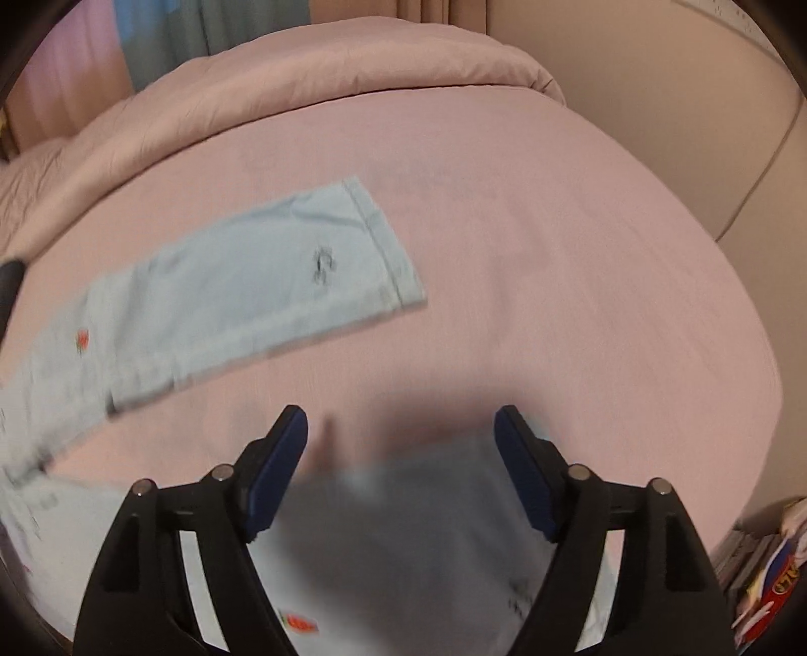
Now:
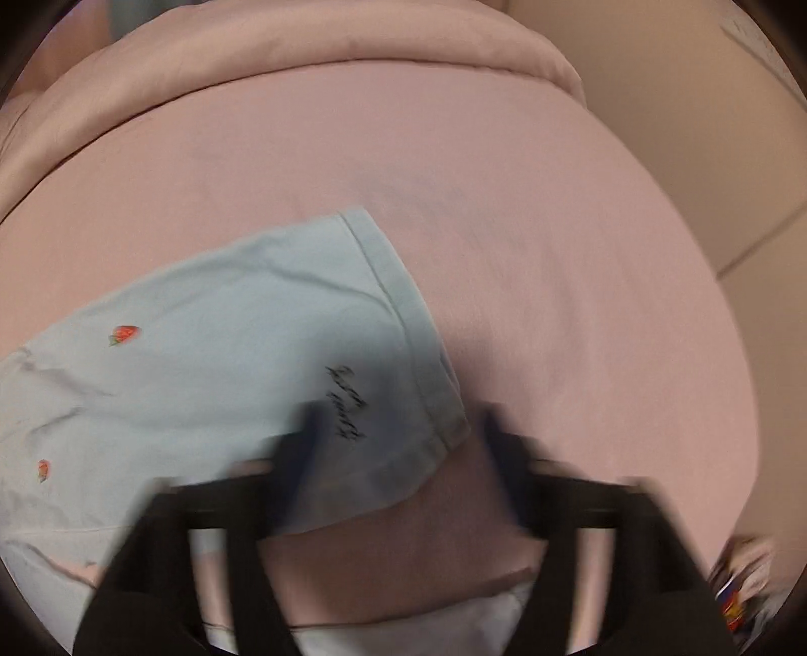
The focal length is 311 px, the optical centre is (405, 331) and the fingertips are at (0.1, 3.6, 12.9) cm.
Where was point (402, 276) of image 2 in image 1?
[377, 211]
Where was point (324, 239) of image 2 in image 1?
[330, 195]
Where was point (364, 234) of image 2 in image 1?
[355, 190]
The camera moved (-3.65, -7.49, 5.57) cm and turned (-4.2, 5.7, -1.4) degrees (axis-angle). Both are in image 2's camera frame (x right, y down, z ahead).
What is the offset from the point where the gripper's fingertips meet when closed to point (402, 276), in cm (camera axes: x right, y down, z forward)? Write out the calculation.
Match in image 1: (377, 211)
Lens distortion: too large to triangulate
Depth by eye ≈ 14.3 cm
Right of the camera = (x - centre x) * depth / focal length = (402 - 405) * 14.3 / 311 = -0.1 cm
Down from the camera = (y - centre y) * depth / focal length = (276 - 331) * 14.3 / 311 = -2.5 cm
Offset = (right, down, depth) - fingertips = (-0.1, -2.5, 14.3) - (0.1, 3.6, 12.9) = (-0.2, -6.1, 1.4) cm
Between the fingers? no
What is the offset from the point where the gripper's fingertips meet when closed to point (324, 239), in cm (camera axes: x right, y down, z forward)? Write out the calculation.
Match in image 1: (330, 195)
Lens distortion: too large to triangulate
Depth by eye ≈ 14.7 cm
Right of the camera ≈ -4.1 cm
Down from the camera ≈ -4.6 cm
Offset = (right, down, depth) - fingertips = (-4.1, -4.6, 14.7) - (0.1, 3.6, 12.9) = (-4.2, -8.2, 1.8) cm
Between the fingers? no
